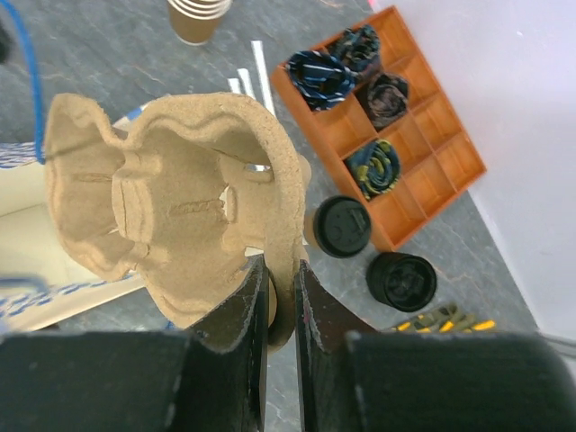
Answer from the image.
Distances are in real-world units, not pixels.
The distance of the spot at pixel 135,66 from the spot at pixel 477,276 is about 0.711 m.
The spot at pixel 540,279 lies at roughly 0.684 m from the camera.
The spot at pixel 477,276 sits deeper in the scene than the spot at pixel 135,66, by 0.183 m.
